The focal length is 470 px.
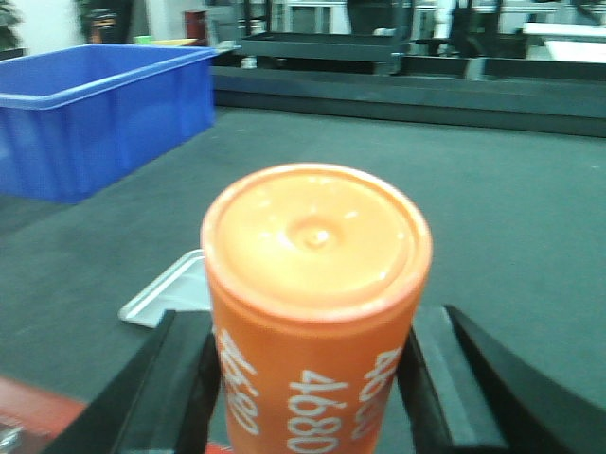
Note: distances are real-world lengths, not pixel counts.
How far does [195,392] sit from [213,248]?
2.6 cm

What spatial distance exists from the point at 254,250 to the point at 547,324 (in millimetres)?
485

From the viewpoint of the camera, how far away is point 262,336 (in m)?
0.080

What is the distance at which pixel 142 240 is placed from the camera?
0.649 metres

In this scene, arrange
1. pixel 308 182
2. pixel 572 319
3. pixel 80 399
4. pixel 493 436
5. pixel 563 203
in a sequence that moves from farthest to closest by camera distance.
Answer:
pixel 563 203 → pixel 572 319 → pixel 80 399 → pixel 308 182 → pixel 493 436

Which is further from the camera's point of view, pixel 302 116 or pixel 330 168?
pixel 302 116

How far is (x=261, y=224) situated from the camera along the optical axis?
9.3 centimetres

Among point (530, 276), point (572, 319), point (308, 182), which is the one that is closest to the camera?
point (308, 182)

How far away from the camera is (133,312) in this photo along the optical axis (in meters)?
0.509

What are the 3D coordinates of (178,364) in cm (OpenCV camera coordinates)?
(-2.3, 2.9, 8.7)

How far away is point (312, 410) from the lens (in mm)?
91

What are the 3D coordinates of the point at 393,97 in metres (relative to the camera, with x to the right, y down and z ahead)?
(0.206, -0.258, 1.070)

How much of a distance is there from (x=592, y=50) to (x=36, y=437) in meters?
2.286

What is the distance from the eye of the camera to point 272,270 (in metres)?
0.084

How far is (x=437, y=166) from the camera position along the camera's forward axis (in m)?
0.846

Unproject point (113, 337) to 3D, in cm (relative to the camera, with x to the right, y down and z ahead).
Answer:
(-19.3, 12.9, 48.1)

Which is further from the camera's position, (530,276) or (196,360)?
(530,276)

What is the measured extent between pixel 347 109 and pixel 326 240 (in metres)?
1.064

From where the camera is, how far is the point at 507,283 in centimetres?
54.5

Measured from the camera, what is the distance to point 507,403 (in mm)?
75

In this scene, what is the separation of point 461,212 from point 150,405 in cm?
67.4

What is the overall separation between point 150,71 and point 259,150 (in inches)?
9.77

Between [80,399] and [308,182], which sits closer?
[308,182]
